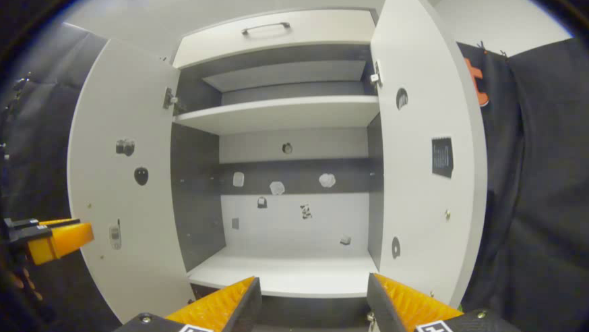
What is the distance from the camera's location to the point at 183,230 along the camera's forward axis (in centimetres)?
47.2

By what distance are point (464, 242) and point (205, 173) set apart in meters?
0.60

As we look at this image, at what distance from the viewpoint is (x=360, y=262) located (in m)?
0.53

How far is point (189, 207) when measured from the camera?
19.98 inches

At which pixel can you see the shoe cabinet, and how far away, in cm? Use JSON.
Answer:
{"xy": [284, 144], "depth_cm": 64.2}

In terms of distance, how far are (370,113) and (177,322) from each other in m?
0.51

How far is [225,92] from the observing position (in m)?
0.66

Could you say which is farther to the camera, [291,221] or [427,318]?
[291,221]

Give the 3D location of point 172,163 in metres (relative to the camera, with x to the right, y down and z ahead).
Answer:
(-0.284, -0.014, 0.452)

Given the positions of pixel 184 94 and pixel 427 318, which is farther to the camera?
pixel 184 94

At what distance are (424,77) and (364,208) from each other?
0.49 m

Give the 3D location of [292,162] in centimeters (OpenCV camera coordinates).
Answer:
(-0.7, -1.3, 63.8)

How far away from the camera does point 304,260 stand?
1.875ft

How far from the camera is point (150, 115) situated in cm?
36.9

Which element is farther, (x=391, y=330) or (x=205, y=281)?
(x=205, y=281)

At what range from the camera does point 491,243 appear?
0.57 metres

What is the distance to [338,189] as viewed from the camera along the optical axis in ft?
2.03

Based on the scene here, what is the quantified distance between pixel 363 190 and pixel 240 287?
1.795 feet
